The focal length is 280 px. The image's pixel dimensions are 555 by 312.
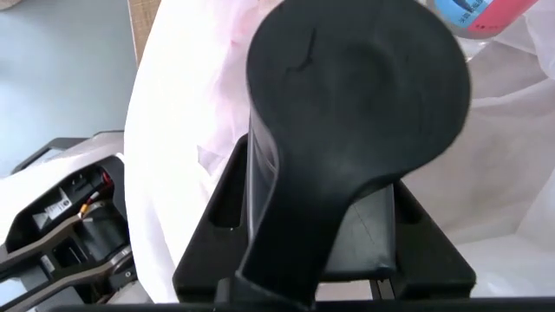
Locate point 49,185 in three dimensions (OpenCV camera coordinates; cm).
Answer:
(-54.3, 7.5, 67.2)

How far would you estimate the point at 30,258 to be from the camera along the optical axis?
61.7cm

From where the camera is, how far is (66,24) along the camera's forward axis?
3.552 feet

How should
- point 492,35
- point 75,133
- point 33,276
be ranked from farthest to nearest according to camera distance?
point 75,133, point 33,276, point 492,35

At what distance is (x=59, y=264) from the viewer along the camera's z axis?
0.631 m

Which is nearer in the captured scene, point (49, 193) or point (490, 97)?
point (490, 97)

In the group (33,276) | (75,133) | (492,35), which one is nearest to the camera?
(492,35)

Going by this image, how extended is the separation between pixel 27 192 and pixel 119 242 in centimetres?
23.7

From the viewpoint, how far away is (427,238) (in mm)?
78

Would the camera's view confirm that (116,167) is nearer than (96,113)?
Yes

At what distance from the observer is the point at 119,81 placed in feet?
3.380

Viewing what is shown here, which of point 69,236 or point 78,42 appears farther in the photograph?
point 78,42

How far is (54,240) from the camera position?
64.1 centimetres

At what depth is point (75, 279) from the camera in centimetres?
62.6

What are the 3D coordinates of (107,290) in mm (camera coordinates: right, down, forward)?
(-414, 334, 684)

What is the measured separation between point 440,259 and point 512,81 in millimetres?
202

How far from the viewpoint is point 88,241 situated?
0.677 m

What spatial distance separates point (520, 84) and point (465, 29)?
69 mm

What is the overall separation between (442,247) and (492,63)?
203 millimetres

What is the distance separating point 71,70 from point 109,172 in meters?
0.612

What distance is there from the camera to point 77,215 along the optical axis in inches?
27.06

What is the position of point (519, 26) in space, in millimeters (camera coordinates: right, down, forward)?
(175, -92, 202)

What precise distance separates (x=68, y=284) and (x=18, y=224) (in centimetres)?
19.6
